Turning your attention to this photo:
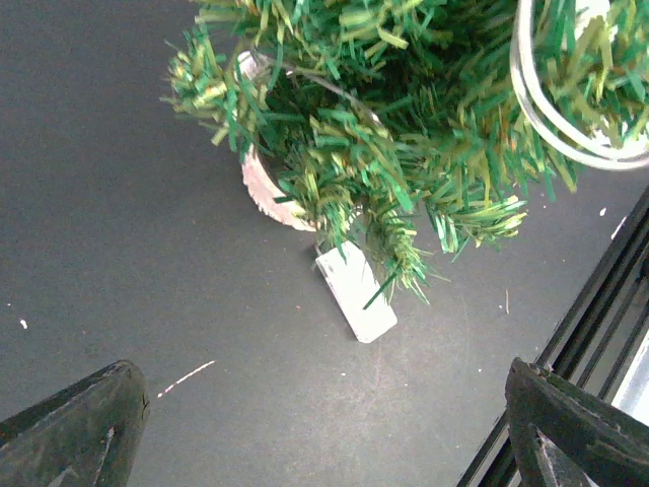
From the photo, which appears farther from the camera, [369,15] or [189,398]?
[189,398]

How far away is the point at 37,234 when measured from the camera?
251mm

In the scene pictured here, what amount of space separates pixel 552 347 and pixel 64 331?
0.42m

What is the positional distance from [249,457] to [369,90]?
9.89 inches

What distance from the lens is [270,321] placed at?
0.970ft

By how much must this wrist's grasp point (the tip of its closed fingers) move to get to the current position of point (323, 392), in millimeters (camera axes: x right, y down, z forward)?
(-2, 77, 206)

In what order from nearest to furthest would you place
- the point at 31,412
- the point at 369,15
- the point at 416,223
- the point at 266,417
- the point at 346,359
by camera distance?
the point at 31,412, the point at 369,15, the point at 266,417, the point at 346,359, the point at 416,223

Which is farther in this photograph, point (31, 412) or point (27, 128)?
point (27, 128)

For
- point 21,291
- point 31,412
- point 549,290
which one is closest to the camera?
point 31,412

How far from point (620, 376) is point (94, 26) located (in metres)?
0.58

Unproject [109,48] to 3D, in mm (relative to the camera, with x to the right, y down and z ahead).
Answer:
(-158, -145, 287)

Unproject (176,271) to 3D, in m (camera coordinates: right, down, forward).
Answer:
(-0.104, 0.017, 0.278)

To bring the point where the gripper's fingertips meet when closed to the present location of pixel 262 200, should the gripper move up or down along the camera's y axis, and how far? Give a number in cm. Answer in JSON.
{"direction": "up", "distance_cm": 6.7}

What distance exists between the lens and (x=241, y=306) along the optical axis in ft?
0.95

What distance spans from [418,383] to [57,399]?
303mm

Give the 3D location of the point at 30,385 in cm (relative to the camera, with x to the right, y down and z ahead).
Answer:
(-17.6, 8.3, 23.6)

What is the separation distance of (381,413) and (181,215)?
0.710 feet

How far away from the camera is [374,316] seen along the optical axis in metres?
0.32

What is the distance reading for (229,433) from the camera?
27.2cm

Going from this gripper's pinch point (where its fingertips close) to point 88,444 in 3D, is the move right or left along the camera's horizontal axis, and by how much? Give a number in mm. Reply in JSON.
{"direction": "left", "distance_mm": 46}

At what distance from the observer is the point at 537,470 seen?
0.08 metres

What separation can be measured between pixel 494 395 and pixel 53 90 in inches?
16.80

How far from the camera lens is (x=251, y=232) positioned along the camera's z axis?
302 mm

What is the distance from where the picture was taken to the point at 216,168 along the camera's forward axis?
301 mm

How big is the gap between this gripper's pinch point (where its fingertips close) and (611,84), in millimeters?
103

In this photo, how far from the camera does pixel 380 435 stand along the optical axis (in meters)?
0.31

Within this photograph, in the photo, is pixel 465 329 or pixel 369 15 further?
pixel 465 329
